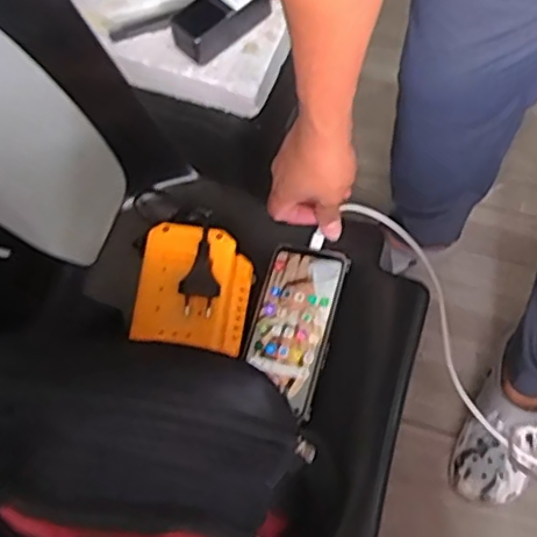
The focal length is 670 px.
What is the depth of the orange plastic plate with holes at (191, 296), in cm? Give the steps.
Opposite edges: (205, 226), (185, 346)
True span across the view ≈ 11.0 cm
Apparent span = sqrt((205 - 185)^2 + (346 - 226)^2) = 122 px
Distance = focal length * true span / apparent span = 670 * 11.0 / 122 = 60.4 cm
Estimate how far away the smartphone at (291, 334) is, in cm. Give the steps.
Opposite edges: (341, 253), (298, 419)
True span across the view ≈ 16.3 cm
Apparent span = sqrt((341 - 298)^2 + (419 - 253)^2) = 171 px
Distance = focal length * true span / apparent span = 670 * 16.3 / 171 = 63.9 cm
